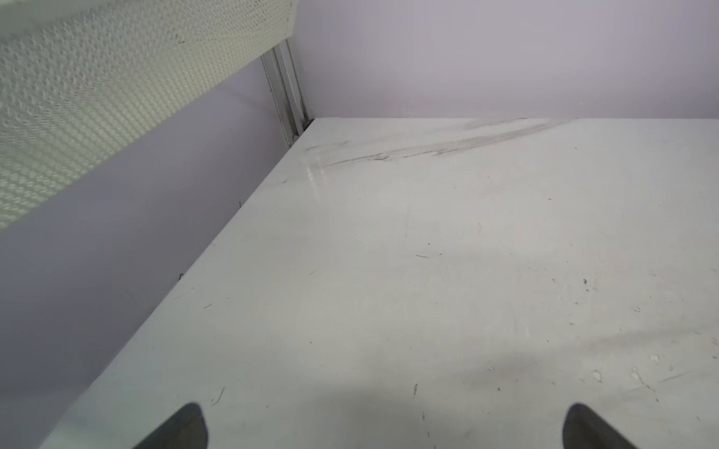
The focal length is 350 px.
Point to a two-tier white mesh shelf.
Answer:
(57,53)

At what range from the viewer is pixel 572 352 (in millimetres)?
189

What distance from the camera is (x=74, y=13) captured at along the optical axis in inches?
4.31

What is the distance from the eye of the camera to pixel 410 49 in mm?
410

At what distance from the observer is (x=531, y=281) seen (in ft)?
0.75

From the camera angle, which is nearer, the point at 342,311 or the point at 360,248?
the point at 342,311

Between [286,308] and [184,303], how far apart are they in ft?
0.28

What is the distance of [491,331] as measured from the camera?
209 mm

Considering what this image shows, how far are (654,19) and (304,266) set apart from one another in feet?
1.27

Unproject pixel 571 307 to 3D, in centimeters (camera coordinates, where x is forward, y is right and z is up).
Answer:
(20.9, 13.2, -4.8)

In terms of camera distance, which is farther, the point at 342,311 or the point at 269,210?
the point at 269,210

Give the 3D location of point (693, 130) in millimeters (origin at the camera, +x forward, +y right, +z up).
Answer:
(311, 319, 84)

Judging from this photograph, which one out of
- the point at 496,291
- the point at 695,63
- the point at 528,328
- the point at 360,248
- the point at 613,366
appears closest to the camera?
the point at 613,366

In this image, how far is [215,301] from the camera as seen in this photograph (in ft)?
0.90

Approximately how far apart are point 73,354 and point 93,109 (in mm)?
214

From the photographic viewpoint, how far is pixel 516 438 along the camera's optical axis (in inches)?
6.54

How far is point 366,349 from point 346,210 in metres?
0.14

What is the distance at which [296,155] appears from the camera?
418mm
